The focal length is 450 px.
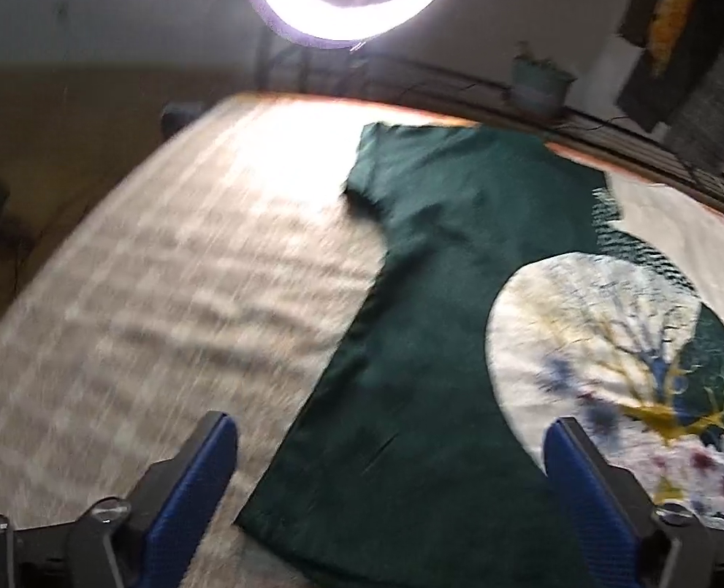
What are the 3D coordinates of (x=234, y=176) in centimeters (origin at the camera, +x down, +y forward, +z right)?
(-12.6, 45.6, -13.7)

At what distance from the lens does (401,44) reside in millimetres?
1406

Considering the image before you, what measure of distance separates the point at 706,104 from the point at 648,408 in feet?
2.593

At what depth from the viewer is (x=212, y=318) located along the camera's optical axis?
1.024 feet

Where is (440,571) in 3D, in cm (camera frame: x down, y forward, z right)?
(14.2, 19.6, 3.9)

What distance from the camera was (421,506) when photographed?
0.223m

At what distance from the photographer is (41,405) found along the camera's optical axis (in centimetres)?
24.1

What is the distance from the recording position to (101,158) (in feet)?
3.627

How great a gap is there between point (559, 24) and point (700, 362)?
53.45 inches

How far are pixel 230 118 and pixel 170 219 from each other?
0.248 meters

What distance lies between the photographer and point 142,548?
0.062 meters

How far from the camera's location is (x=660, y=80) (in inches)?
30.32

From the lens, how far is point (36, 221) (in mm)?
881

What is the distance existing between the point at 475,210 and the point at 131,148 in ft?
3.746

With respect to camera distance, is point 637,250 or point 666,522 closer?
point 666,522

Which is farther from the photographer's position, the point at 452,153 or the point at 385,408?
the point at 452,153

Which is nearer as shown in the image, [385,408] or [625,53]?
[385,408]

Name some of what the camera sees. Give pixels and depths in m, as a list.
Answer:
- checked table (150, 314): 0.310 m
- T-shirt (443, 365): 0.293 m
